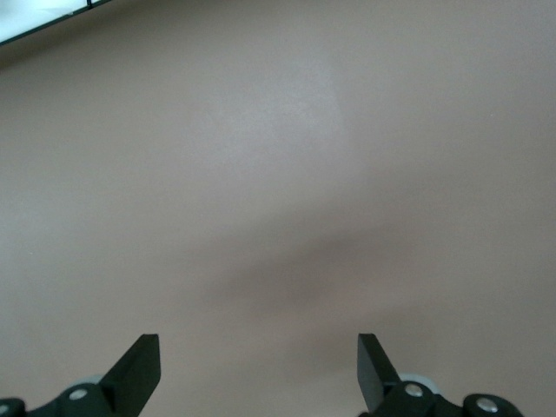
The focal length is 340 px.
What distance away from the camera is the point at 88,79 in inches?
20.68

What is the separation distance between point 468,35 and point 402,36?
9.9cm

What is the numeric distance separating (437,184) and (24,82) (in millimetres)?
674

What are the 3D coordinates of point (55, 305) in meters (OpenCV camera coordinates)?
(-0.391, 0.161, 0.578)

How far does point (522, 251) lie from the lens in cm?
54.4

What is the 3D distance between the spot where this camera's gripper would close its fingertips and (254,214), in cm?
39.0

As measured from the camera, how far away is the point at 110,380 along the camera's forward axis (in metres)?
0.115

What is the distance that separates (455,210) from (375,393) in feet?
1.608

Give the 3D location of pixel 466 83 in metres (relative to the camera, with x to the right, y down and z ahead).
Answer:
(0.284, -0.197, 0.512)

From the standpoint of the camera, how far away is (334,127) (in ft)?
1.732

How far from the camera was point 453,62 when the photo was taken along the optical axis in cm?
50.8

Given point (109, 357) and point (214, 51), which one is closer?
point (214, 51)

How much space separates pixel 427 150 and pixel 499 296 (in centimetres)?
27.2

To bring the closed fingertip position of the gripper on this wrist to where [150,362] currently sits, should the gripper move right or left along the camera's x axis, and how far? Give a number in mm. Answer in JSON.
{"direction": "left", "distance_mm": 45}

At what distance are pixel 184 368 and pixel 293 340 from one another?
0.197 m

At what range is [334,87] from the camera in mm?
519

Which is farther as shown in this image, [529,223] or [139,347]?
[529,223]

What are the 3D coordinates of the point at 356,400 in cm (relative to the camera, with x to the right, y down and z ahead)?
(13.2, 32.8, 58.3)

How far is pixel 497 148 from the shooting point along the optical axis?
52.4cm

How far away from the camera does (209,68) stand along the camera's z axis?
0.517m

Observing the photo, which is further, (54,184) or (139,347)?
(54,184)

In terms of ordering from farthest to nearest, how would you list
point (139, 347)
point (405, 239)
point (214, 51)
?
point (405, 239)
point (214, 51)
point (139, 347)

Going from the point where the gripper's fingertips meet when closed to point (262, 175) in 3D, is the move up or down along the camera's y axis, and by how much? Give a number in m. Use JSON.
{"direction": "up", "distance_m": 0.120}

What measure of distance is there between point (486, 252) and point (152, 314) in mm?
568

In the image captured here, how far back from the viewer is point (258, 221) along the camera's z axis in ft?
1.804

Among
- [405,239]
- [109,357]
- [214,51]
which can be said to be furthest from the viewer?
[109,357]

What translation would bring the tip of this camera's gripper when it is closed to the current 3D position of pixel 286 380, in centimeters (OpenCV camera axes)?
(2.0, 22.9, 41.8)
